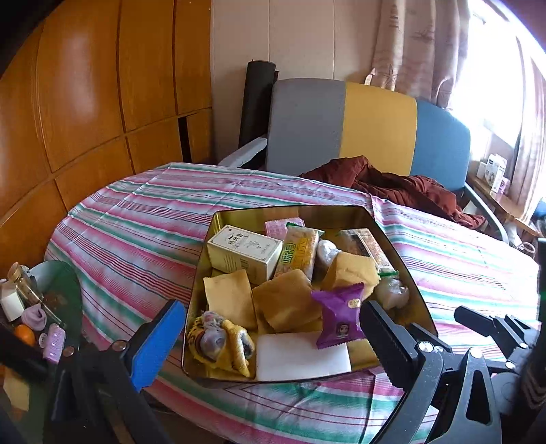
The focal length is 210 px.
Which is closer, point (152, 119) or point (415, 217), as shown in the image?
point (415, 217)

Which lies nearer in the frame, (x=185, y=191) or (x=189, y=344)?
(x=189, y=344)

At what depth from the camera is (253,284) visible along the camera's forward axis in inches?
11.46

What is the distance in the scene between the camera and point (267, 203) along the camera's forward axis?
18.80 inches

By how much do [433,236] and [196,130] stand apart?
51.92 inches

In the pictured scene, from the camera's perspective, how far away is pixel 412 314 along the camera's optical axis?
0.713 ft

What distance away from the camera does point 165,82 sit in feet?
2.479

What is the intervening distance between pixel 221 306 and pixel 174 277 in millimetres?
126

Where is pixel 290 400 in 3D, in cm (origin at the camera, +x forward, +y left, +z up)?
(17.3, -2.0, -17.0)

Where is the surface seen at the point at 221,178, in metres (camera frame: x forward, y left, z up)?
(0.587, 0.148, 0.177)

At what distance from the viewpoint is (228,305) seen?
23.1 cm

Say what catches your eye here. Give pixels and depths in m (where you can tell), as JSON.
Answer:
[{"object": "purple packet", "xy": [340, 319], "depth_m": 0.186}, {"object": "maroon cloth", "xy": [392, 184], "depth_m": 0.593}, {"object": "gold tin tray", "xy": [197, 290], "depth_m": 0.239}, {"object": "low side table", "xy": [69, 287]}, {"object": "white box", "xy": [244, 254], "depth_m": 0.272}]

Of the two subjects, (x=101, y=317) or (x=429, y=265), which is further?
(x=429, y=265)

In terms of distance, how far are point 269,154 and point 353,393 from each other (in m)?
1.091

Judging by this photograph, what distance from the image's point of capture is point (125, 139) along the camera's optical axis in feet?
2.232

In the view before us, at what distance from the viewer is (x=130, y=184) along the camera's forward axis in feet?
1.989

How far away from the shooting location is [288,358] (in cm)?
19.0

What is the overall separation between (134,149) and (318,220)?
2.941 feet
